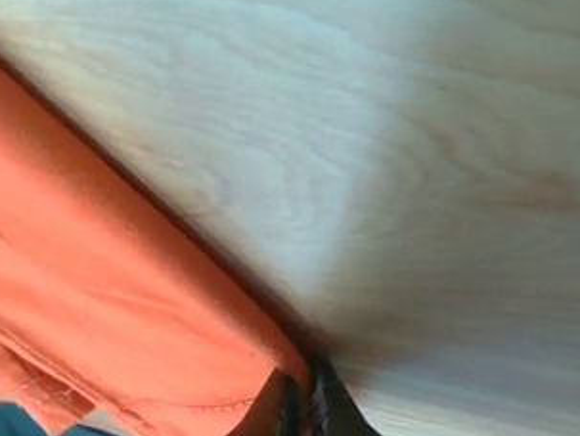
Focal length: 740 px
Check whether the point at (364, 4) lies at a greater depth than the point at (117, 326). (yes/no)
Answer: no
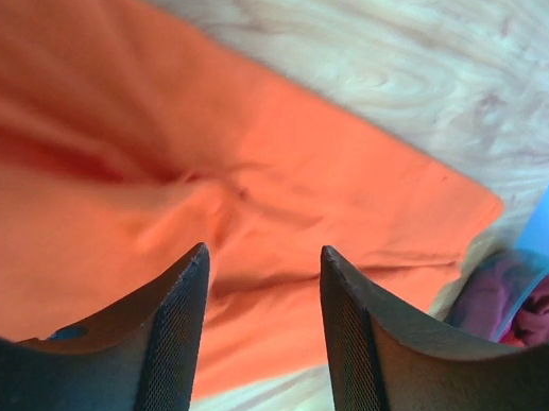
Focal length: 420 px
Check whether the point at (184, 116) lies at a greater depth than the point at (79, 63). (yes/no)
Answer: yes
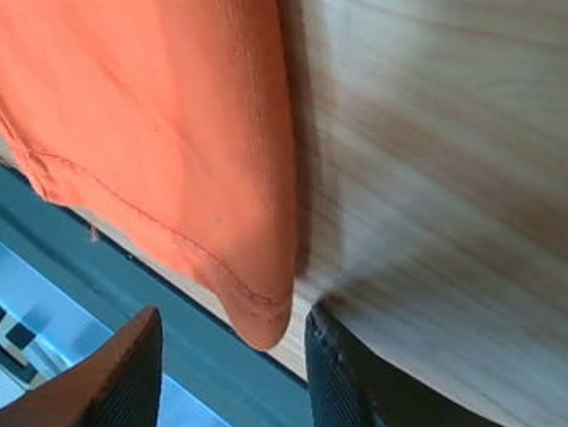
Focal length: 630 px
Check whether the point at (243, 47) lies at a greater depth than the point at (234, 421). (yes/no)
Answer: no
